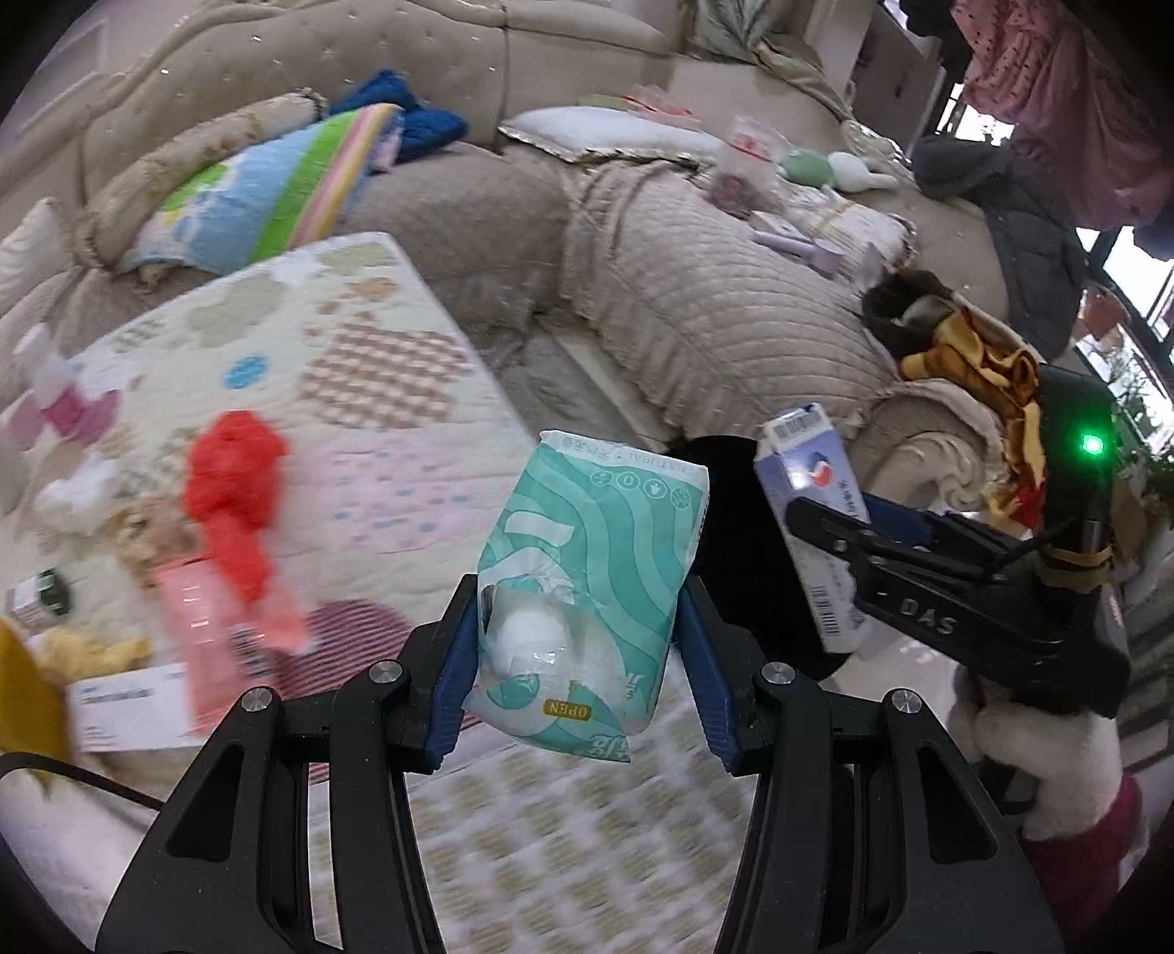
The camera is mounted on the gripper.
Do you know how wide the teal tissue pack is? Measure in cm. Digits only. 5.1
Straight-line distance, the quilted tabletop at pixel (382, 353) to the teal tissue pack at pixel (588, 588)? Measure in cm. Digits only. 27.7
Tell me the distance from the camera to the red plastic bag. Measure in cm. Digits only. 18.8
